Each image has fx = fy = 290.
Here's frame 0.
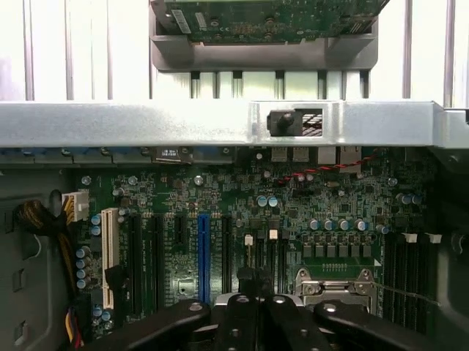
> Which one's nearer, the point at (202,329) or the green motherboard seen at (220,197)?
point at (202,329)
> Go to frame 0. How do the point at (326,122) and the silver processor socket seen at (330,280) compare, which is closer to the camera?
point at (326,122)
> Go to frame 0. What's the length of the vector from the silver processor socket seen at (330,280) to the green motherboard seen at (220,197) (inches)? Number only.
4.8
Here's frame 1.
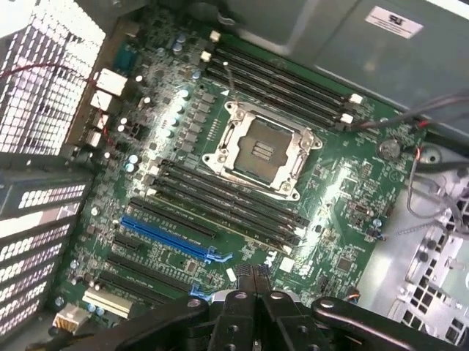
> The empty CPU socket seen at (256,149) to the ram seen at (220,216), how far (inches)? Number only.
2.9
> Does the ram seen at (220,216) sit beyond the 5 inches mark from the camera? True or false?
True
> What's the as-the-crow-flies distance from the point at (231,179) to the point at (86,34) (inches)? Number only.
6.7
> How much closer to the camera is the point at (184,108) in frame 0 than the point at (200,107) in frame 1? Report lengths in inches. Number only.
6.8
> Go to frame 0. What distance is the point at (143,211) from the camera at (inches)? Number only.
10.1
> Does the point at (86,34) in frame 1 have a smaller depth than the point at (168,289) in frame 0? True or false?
True
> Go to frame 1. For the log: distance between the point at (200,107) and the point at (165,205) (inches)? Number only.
4.1
